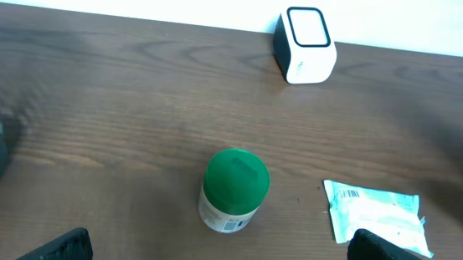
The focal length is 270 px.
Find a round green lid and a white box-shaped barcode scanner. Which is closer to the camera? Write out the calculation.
Round green lid: pixel (237, 176), depth ≈ 27.0 cm
White box-shaped barcode scanner: pixel (304, 46), depth ≈ 45.8 cm
Compare the depths: 27.0 < 45.8
Answer: round green lid
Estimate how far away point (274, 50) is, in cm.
55.1
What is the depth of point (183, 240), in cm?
31.1
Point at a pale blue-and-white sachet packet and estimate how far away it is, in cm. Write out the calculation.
Position in the image: (378, 211)
Opposite edges: (329, 210), (422, 225)
Size in pixels = √((422 - 329)² + (225 - 210)²) = 94 px
Real size ≈ 11.9 cm
Distance from the camera = focal length × real size / size in pixels = 270 × 11.9 / 94 = 34.2 cm
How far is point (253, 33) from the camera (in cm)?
57.4
